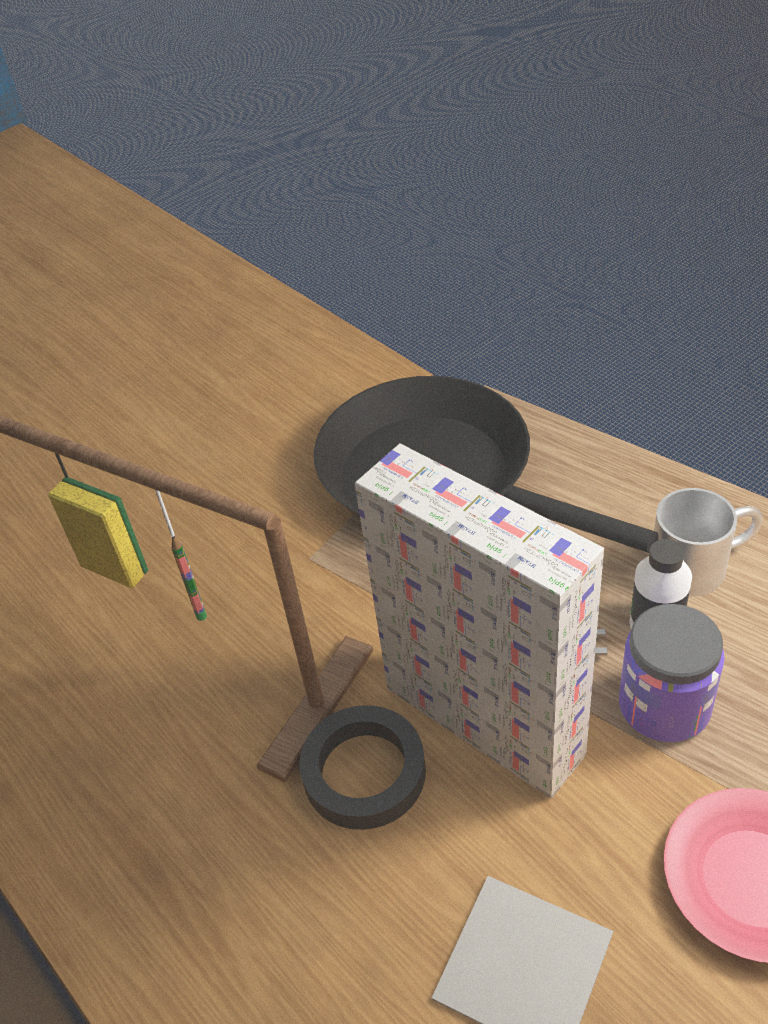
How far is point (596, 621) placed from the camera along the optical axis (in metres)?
0.793

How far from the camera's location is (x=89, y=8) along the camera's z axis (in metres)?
4.053

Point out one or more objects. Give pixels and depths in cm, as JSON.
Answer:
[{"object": "mug", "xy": [704, 525], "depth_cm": 106.7}, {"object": "jar", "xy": [671, 672], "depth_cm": 86.5}]

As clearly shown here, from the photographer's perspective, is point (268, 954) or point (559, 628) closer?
point (559, 628)

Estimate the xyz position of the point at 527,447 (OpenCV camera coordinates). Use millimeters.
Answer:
(156, -70, 1148)

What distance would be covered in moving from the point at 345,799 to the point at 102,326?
831 mm

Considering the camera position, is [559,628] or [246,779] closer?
[559,628]

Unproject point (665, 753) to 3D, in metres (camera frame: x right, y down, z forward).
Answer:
(0.248, 0.213, 0.929)

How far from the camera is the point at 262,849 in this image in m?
0.903

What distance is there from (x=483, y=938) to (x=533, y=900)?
51mm

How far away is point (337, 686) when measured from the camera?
99.7 centimetres

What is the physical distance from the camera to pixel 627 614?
3.403 ft

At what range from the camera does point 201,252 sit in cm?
156.7

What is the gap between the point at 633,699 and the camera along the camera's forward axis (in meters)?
0.917

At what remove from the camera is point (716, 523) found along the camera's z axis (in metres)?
1.053

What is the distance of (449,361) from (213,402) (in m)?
1.124

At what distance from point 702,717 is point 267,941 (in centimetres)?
41.1

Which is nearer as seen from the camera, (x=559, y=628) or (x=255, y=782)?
(x=559, y=628)
